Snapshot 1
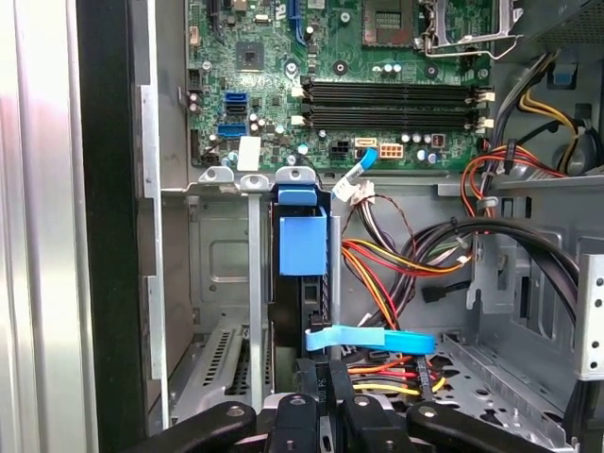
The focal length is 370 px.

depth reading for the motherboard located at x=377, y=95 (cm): 29.4
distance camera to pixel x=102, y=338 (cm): 14.7
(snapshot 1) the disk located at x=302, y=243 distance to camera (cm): 16.5
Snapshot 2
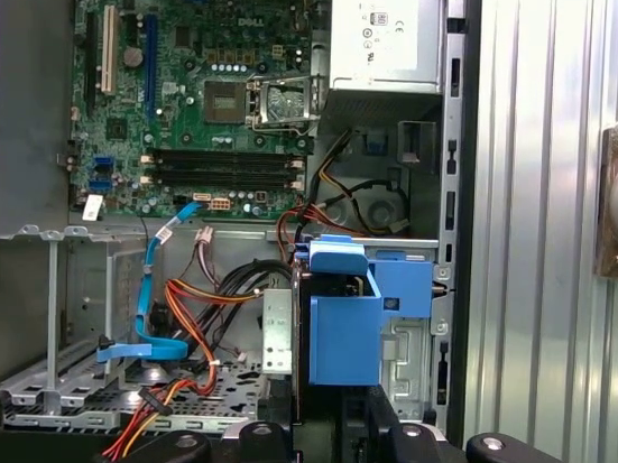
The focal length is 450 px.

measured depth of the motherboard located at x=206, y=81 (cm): 44.2
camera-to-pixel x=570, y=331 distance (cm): 48.5
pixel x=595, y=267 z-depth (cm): 48.4
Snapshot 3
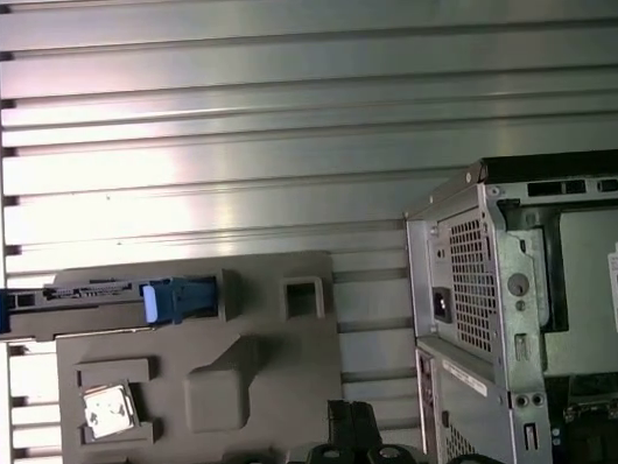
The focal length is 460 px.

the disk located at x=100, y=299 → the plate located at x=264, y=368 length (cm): 17.2
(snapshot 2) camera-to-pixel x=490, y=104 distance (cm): 47.9
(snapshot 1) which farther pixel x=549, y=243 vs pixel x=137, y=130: pixel x=549, y=243
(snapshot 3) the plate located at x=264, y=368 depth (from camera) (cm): 35.5
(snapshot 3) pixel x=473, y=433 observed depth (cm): 23.7
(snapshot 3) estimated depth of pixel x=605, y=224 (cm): 21.1
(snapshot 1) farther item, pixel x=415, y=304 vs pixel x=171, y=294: pixel x=415, y=304
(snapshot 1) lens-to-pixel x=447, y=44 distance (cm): 29.1
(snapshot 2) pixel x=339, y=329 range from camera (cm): 12.4
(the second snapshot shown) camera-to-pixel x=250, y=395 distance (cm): 37.0
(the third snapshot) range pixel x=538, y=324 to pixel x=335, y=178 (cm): 21.3
